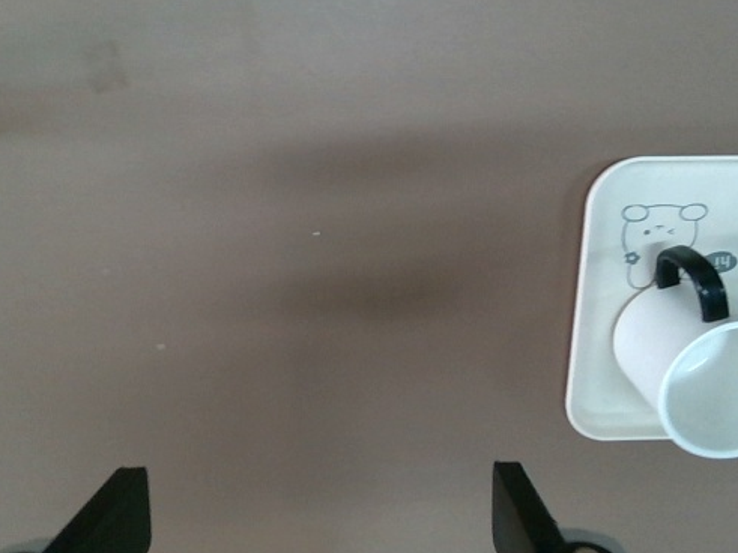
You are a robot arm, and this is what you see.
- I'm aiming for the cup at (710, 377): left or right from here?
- right
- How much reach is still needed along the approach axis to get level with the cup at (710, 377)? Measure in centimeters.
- 26.4 cm
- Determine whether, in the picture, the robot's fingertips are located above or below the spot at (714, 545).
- above
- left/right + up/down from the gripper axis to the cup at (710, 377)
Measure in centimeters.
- 27.1 cm right, 5.1 cm down
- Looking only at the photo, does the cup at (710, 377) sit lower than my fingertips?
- no
